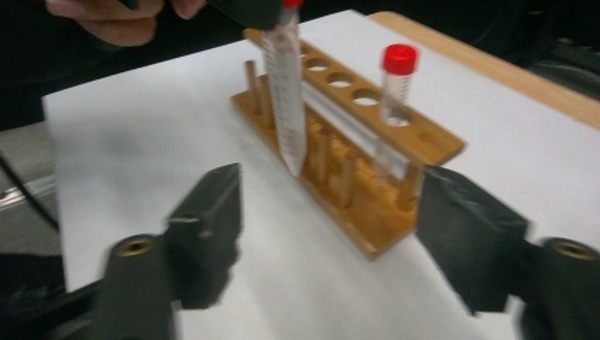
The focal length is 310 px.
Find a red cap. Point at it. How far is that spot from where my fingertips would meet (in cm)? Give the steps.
Where the fingertips would meet: at (323, 187), depth ≈ 11.2 cm
Red cap: at (401, 53), depth ≈ 18.1 cm
Forward = object depth - fingertip depth = 18.1 - 11.2 = 6.9 cm
Right of the fingertips ≈ 5.1 cm
Down from the fingertips ≈ -7.5 cm
Total distance = sqrt(forward^2 + right^2 + down^2) = sqrt(6.9^2 + 5.1^2 + (-7.5)^2) = 11.4 cm
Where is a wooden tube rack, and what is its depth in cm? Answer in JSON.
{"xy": [371, 206], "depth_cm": 24.9}
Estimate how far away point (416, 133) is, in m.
0.202
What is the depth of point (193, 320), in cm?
20.6
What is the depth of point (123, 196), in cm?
28.1
